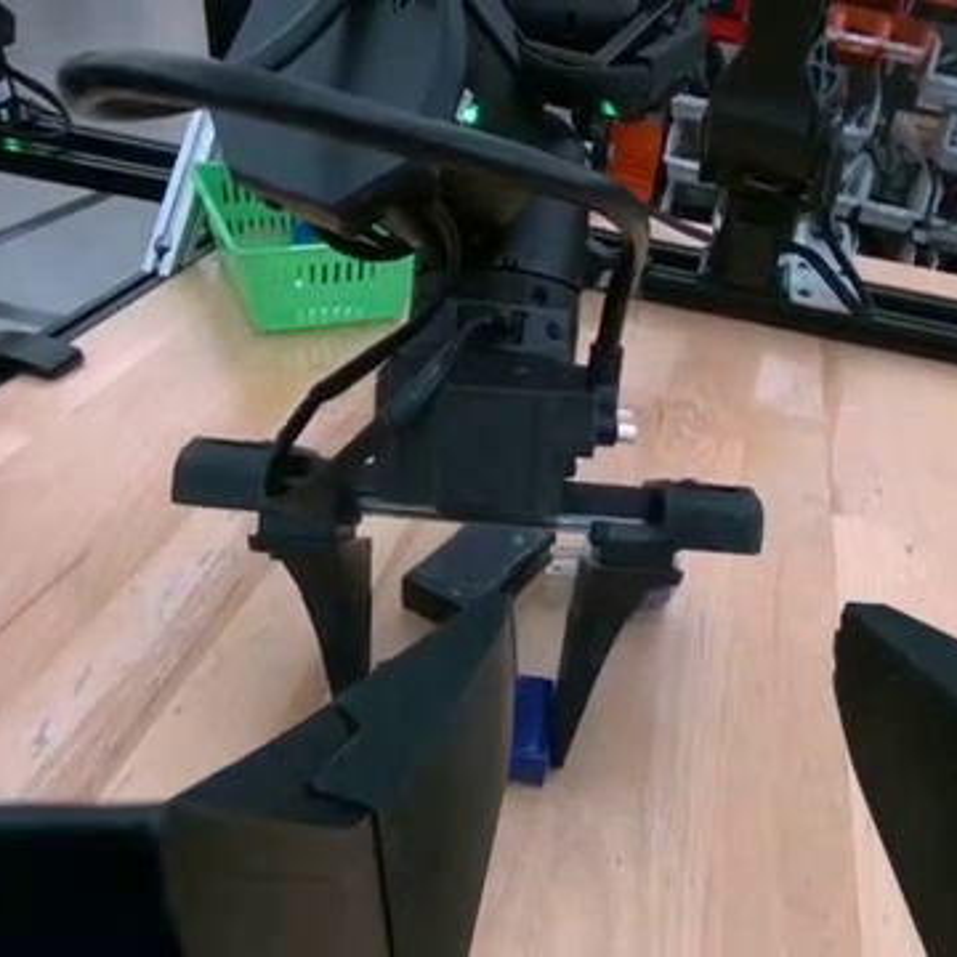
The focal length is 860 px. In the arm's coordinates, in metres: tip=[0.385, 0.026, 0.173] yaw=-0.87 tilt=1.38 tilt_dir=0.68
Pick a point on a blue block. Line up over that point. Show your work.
Blue block: at (535, 689)
Where the gripper would land: below the image
Offset right in the image ≈ -0.012 m
Offset up in the image ≈ 0.130 m
Image right, in the arm's axes = (cos(yaw), sin(yaw)) = (cos(-0.87), sin(-0.87)) = (0.645, -0.764)
Image up, in the arm's axes = (-sin(yaw), cos(yaw)) = (0.764, 0.645)
Move = offset right · image right + offset up · image up = -0.012 · (0.645, -0.764) + 0.130 · (0.764, 0.645) = (0.092, 0.093) m
New position = tip + move = (0.385, 0.026) + (0.092, 0.093) = (0.477, 0.119) m
Distance to move = √(0.092² + 0.093²) = 0.131 m
Lined up to begin with (within 0.02 m)? 0.131 ≥ 0.02, so no
